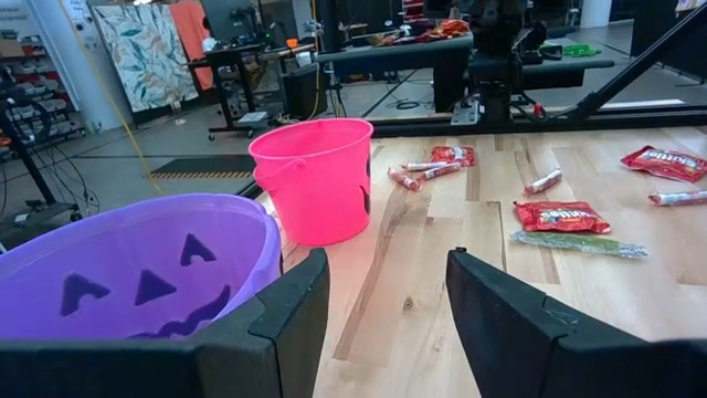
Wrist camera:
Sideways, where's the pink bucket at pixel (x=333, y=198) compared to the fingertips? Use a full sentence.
To line the gripper up with the pink bucket at pixel (x=333, y=198), it needs to move 3.6 centimetres left.

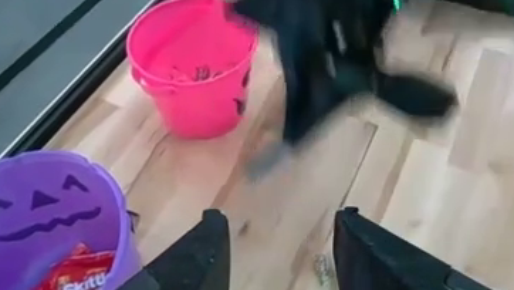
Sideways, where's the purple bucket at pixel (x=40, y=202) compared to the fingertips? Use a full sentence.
To line the gripper up with the purple bucket at pixel (x=40, y=202), it needs to move 20.5 centimetres left.

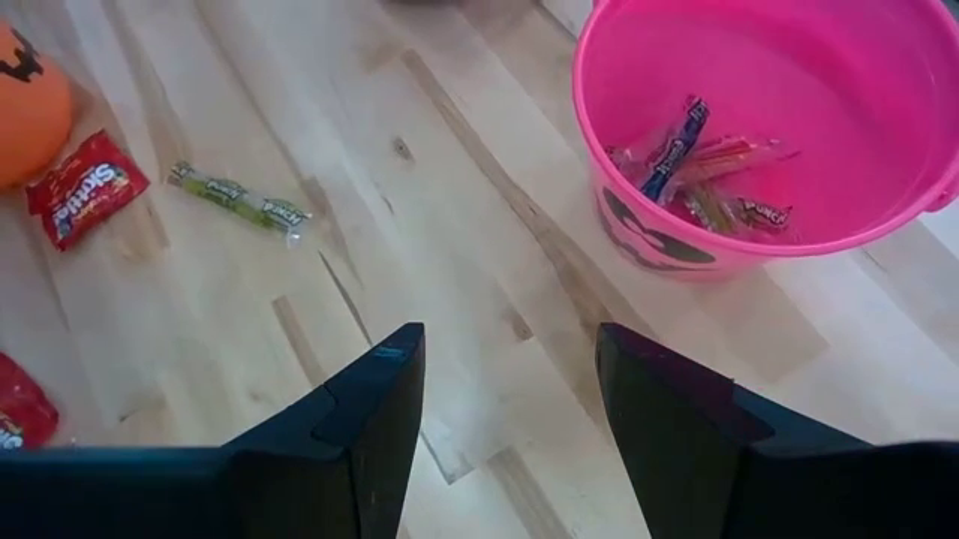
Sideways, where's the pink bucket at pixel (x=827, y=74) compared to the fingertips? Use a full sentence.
To line the gripper up with the pink bucket at pixel (x=827, y=74), it needs to move 15.9 centimetres right.

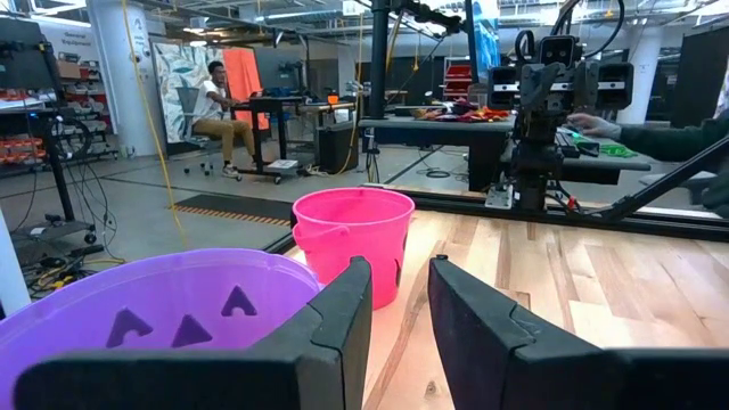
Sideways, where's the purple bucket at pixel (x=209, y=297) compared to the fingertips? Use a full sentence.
To line the gripper up with the purple bucket at pixel (x=209, y=297), it needs to move 13.0 centimetres left.

